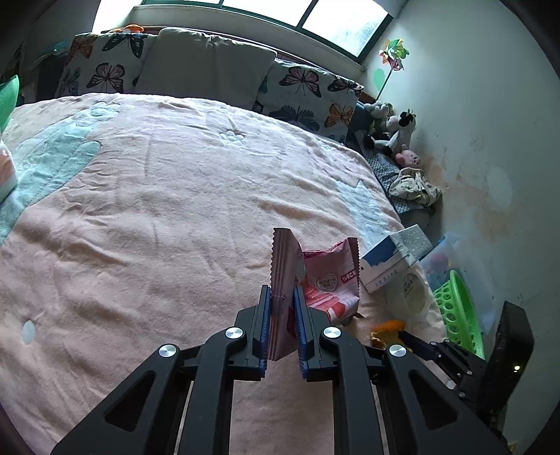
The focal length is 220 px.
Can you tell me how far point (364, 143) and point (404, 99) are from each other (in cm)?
50.8

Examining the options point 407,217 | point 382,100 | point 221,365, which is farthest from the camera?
point 382,100

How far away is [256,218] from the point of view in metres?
0.23

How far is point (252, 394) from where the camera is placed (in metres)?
0.12

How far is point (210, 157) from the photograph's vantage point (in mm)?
254

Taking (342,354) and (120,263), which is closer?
(342,354)

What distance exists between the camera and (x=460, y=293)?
1.269 ft

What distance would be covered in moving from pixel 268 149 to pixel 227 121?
9.6 centimetres

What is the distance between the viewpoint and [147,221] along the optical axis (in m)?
0.17

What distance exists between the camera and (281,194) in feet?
0.88

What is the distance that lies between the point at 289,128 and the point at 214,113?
157 mm

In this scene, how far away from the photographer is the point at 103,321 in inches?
4.23

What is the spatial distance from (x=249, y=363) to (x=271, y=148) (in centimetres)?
32.5

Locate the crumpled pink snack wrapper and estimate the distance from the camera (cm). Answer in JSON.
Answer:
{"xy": [284, 280], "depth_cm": 12.3}

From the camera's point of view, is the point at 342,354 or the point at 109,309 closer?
the point at 342,354

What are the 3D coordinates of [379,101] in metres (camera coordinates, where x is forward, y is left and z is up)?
(1.108, -0.666, 0.910)

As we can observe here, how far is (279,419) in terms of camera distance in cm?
11.9

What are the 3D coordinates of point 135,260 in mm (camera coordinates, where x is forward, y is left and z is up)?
(146, 116, -18)
